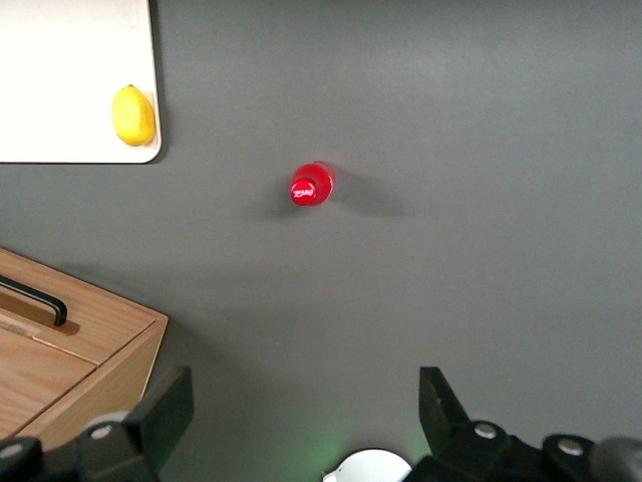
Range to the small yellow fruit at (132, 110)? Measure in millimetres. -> Roughly 534 millimetres from the viewpoint.
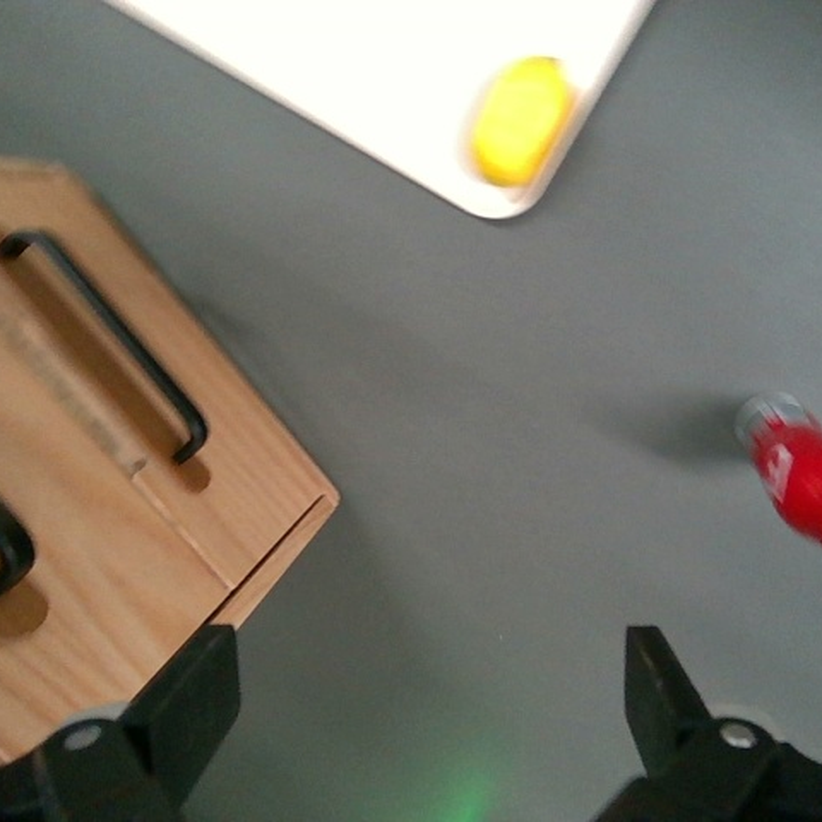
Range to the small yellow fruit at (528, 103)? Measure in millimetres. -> Roughly 403 millimetres from the viewpoint.
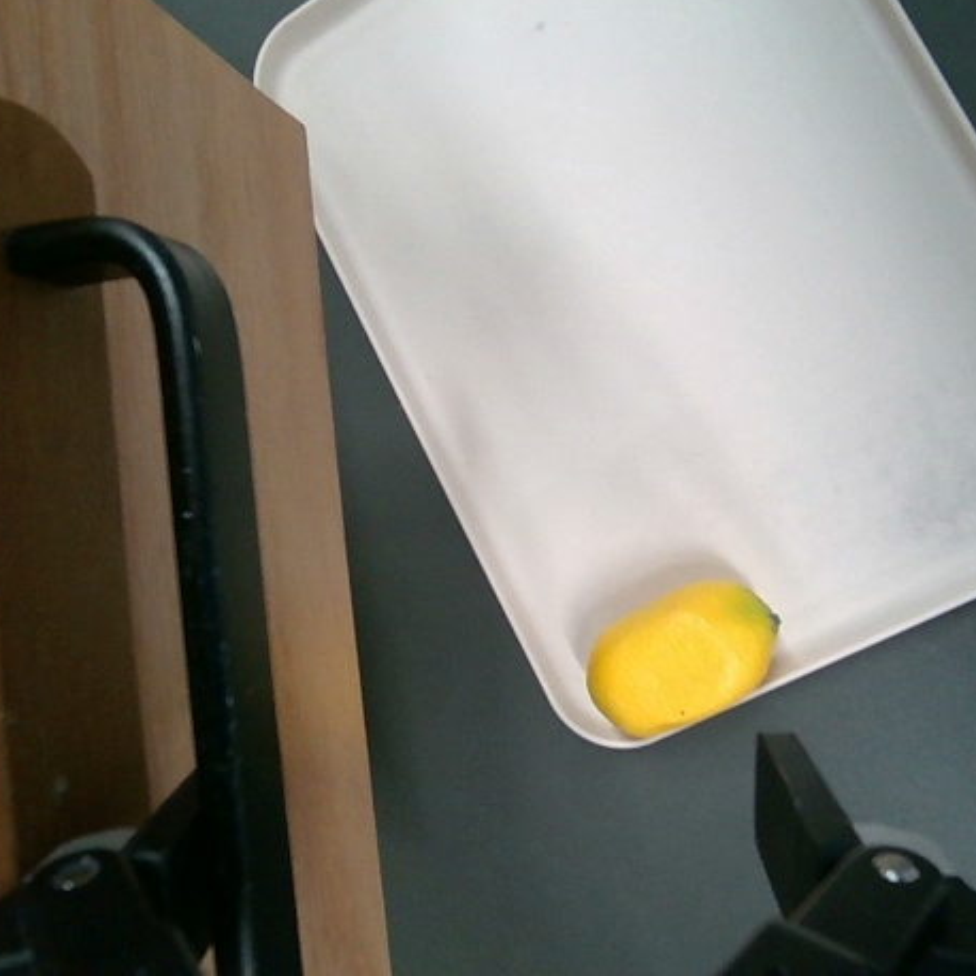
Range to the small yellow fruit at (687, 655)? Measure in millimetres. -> Roughly 328 millimetres from the viewpoint.
